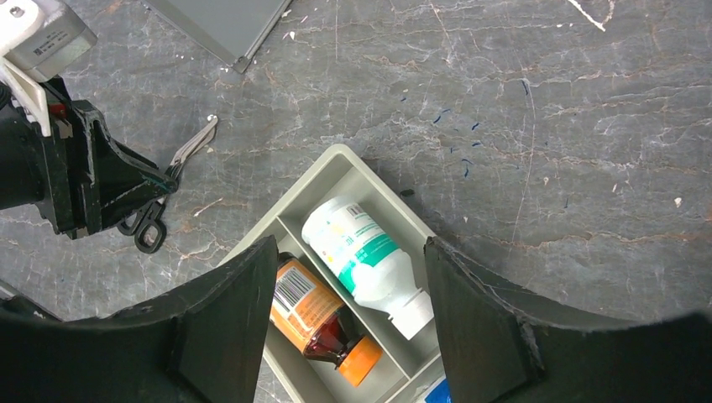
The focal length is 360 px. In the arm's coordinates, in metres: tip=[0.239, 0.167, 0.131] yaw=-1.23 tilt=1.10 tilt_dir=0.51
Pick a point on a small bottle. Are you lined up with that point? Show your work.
Small bottle: at (310, 315)
Going straight down, the gripper lands at: (394, 253)
Offset right in the image ≈ -0.054 m
Offset up in the image ≈ -0.039 m
Image right, in the arm's axes = (cos(yaw), sin(yaw)) = (cos(-1.23), sin(-1.23)) = (0.334, -0.942)
Image up, in the arm's axes = (-sin(yaw), cos(yaw)) = (0.942, 0.334)
Move = offset right × image right + offset up × image up = -0.054 × (0.334, -0.942) + (-0.039) × (0.942, 0.334) = (-0.055, 0.038) m
Goal = tip + move = (0.239, 0.167) + (-0.055, 0.038) = (0.184, 0.205) m
Distance to move = √((-0.055)² + 0.038²) = 0.067 m
Lined up (within 0.02 m)? 0.067 ≥ 0.02, so no
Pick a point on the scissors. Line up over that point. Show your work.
Scissors: at (147, 222)
Going straight down, the gripper lands at: (394, 253)
Offset right in the image ≈ -0.245 m
Offset up in the image ≈ 0.033 m
Image right, in the arm's axes = (cos(yaw), sin(yaw)) = (cos(-1.23), sin(-1.23)) = (0.334, -0.942)
Image up, in the arm's axes = (-sin(yaw), cos(yaw)) = (0.942, 0.334)
Move = offset right × image right + offset up × image up = -0.245 × (0.334, -0.942) + 0.033 × (0.942, 0.334) = (-0.051, 0.242) m
Goal = tip + move = (0.239, 0.167) + (-0.051, 0.242) = (0.188, 0.409) m
Distance to move = √((-0.051)² + 0.242²) = 0.247 m
Already lined up (within 0.02 m)? 0.247 ≥ 0.02, so no
